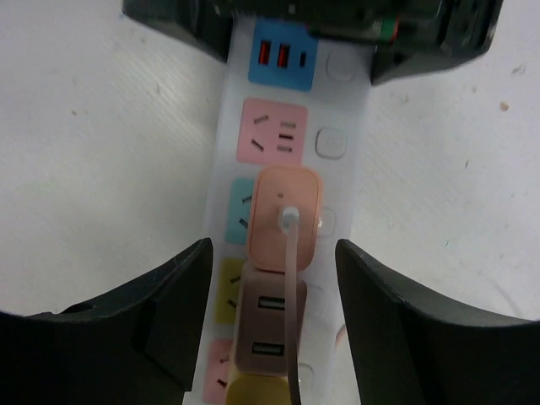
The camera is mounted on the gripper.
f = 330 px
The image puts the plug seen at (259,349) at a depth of 5in.
